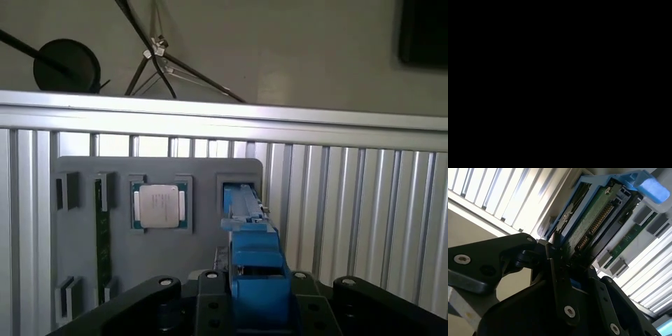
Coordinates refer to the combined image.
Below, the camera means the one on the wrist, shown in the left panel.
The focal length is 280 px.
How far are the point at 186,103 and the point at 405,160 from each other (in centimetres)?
25.2

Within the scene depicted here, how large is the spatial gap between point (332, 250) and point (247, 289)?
235 millimetres

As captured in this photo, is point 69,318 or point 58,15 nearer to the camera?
point 69,318

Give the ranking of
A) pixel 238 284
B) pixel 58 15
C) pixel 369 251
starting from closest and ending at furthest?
pixel 238 284
pixel 369 251
pixel 58 15

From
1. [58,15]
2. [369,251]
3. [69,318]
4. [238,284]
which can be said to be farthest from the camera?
[58,15]

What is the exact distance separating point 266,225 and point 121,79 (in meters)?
1.075

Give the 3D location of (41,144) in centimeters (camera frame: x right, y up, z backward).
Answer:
(-18.4, 2.7, -27.6)

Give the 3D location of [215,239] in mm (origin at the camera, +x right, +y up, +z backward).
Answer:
(-9, -69, -285)

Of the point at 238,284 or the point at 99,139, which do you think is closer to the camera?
the point at 238,284

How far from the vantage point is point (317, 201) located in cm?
30.3

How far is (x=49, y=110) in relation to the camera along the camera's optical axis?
10.87 inches

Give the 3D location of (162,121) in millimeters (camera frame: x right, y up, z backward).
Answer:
(-63, 52, -284)

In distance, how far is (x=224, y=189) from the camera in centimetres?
25.2

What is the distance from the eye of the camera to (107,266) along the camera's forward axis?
27.3cm

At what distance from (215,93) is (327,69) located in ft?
1.522

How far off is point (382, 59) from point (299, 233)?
1.136 meters

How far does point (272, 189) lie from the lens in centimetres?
29.8

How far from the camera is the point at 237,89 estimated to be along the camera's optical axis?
1089mm

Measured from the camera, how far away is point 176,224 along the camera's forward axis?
0.894 feet

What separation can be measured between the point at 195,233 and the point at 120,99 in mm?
156

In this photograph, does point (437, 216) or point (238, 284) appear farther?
point (437, 216)

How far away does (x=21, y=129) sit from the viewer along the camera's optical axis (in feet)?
0.904

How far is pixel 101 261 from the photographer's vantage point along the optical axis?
0.264 meters
